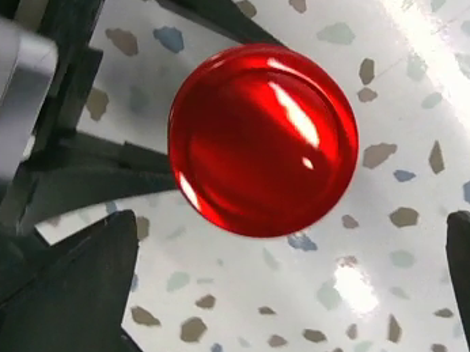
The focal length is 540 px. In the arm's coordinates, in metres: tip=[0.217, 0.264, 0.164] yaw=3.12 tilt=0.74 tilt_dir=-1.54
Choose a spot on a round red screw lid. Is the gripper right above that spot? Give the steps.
Round red screw lid: at (264, 139)
Going straight down, the gripper lands at: (294, 201)
Error right in the image ≈ -0.009 m
Error up in the image ≈ 0.021 m
Image right, in the arm's axes = (cos(yaw), sin(yaw)) = (cos(3.12), sin(3.12)) = (-1.000, 0.022)
Image up, in the arm's axes = (-sin(yaw), cos(yaw)) = (-0.022, -1.000)
Move = error right × image right + error up × image up = -0.009 × (-1.000, 0.022) + 0.021 × (-0.022, -1.000) = (0.009, -0.021) m
New position = tip + move = (0.217, 0.264) + (0.009, -0.021) = (0.226, 0.243) m
Length of the move = √(0.009² + (-0.021)²) = 0.023 m
Lined up (within 0.02 m)? 0.023 ≥ 0.02, so no
